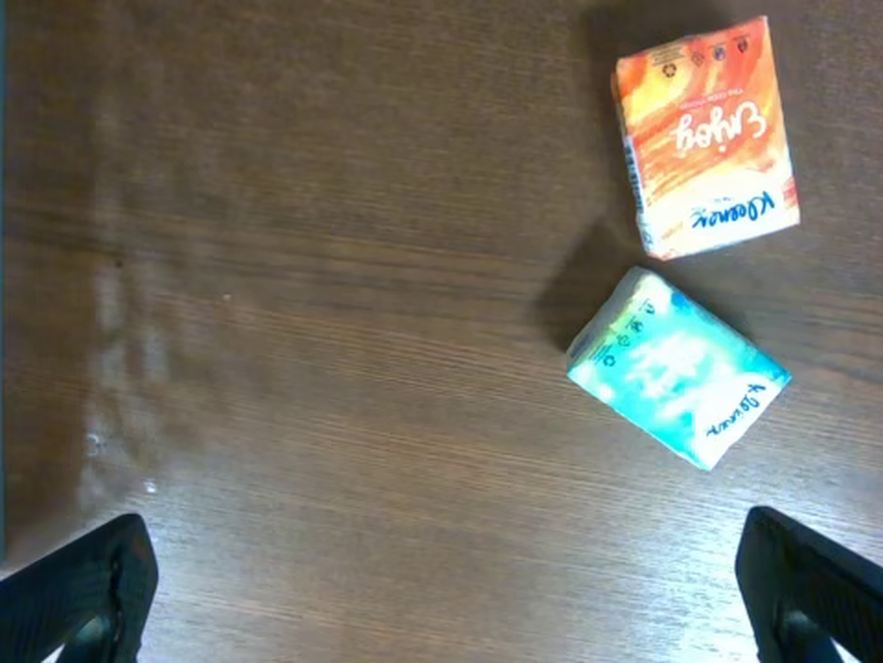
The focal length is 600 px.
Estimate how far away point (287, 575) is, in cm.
30.6
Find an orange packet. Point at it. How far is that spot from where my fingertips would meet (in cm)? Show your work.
Where the fingertips would meet: at (445, 545), depth ≈ 9.5 cm
Orange packet: at (696, 91), depth ≈ 21.1 cm
Ahead = object depth - fingertip depth = 21.1 - 9.5 = 11.6 cm
Right of the fingertips ≈ 8.8 cm
Down from the fingertips ≈ -12.0 cm
Straight-line distance = sqrt(ahead^2 + right^2 + down^2) = sqrt(11.6^2 + 8.8^2 + (-12.0)^2) = 18.9 cm
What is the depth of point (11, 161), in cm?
26.3
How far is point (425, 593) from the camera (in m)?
0.303
